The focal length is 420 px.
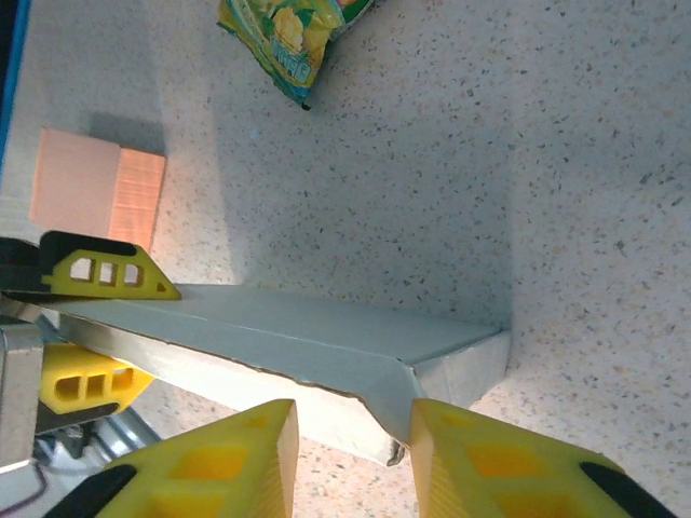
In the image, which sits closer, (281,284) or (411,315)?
(411,315)

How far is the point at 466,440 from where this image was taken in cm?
7.1

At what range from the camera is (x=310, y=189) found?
29.4 centimetres

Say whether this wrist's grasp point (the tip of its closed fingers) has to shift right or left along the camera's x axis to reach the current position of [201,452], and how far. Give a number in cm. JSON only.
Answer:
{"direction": "left", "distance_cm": 2.6}

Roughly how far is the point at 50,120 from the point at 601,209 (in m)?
0.589

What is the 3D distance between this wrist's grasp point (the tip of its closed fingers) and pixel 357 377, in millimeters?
21

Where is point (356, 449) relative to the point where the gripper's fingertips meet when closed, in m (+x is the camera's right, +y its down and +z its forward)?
(0.001, 0.015, 0.019)

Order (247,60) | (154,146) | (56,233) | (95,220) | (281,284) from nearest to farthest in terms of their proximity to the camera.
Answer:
(56,233) < (281,284) < (247,60) < (95,220) < (154,146)

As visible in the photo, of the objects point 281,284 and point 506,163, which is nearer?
point 506,163

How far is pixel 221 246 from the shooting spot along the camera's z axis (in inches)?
13.43

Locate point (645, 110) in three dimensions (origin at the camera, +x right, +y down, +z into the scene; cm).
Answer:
(13.7, -7.0, 19.2)

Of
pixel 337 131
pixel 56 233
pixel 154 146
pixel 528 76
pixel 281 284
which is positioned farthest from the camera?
pixel 154 146

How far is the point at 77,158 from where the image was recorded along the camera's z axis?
387 millimetres

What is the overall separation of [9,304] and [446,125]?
0.759 feet

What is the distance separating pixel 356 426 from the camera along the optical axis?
108 millimetres

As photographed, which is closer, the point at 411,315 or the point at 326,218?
the point at 411,315

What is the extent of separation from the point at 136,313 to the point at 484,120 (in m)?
0.198

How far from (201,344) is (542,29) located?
223 millimetres

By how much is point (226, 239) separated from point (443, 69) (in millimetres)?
202

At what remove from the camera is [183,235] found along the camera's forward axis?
0.367 metres

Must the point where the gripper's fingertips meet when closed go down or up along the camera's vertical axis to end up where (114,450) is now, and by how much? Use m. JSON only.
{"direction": "down", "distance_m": 0.152}

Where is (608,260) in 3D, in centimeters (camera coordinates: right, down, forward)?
(12.4, -0.1, 19.9)

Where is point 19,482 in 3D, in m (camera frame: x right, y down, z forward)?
(-0.418, 0.281, 0.535)

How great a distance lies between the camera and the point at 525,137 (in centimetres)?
21.9

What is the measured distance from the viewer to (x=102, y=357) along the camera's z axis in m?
0.184

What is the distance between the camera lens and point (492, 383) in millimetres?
196
